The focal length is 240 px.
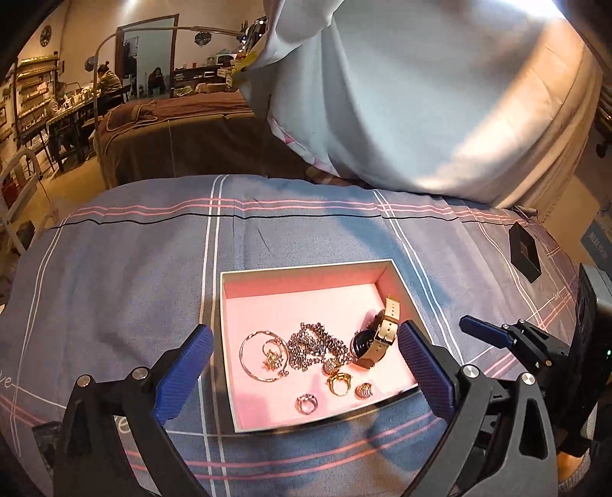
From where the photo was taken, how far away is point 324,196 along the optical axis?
404mm

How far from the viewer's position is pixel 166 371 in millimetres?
68

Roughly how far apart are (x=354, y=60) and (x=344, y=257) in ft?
1.184

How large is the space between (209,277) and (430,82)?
51.8 cm

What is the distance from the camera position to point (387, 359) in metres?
0.234

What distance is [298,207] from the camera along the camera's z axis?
0.372 meters

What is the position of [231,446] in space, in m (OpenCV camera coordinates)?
(-0.066, 0.169, 0.151)

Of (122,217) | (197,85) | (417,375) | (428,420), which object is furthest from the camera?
(197,85)

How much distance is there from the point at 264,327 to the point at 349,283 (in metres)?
0.118

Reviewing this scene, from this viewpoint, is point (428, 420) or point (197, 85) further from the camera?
point (197, 85)

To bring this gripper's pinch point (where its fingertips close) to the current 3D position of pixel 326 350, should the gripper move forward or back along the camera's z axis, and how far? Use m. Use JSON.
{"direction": "forward", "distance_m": 0.102}

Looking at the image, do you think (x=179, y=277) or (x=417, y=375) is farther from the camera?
(x=179, y=277)

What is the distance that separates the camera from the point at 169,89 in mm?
3039

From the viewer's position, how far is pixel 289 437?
0.167 m

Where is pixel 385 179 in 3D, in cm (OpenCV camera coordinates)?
(18.0, -17.7, 48.7)

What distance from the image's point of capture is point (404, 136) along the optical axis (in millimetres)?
404

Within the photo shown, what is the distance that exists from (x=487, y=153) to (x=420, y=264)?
33.8 cm

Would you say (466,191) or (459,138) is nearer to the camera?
(459,138)

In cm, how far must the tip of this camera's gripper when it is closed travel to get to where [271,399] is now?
11.9

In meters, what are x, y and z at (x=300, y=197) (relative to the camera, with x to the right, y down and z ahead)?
(-0.008, -0.102, 0.389)

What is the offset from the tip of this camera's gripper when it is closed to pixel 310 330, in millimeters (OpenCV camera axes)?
(6, 45, 115)

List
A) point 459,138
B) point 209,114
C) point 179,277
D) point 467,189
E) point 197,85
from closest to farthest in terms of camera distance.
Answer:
point 179,277 < point 459,138 < point 467,189 < point 209,114 < point 197,85

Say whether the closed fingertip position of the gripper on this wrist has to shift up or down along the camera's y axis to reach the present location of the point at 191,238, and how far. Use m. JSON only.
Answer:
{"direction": "up", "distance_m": 0.060}

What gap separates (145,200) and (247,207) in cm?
18.5

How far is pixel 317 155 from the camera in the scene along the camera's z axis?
1.634ft

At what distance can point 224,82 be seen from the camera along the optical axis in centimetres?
304.3

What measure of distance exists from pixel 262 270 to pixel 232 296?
0.174 ft
